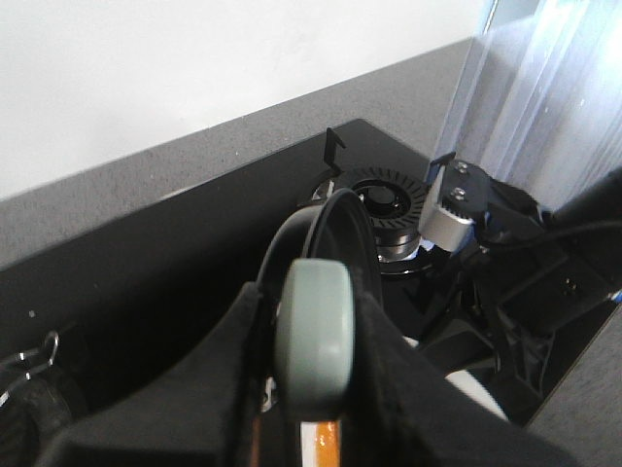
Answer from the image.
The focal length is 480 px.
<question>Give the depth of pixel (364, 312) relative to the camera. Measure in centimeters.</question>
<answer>approximately 10 cm</answer>
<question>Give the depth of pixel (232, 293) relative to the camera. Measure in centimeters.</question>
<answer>approximately 46 cm</answer>
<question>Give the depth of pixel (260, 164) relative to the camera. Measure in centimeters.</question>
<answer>approximately 64 cm</answer>
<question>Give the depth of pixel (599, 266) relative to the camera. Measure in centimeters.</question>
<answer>approximately 26 cm</answer>
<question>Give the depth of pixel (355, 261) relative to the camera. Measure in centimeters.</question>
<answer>approximately 23 cm</answer>
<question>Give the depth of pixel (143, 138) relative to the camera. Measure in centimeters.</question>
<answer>approximately 61 cm</answer>
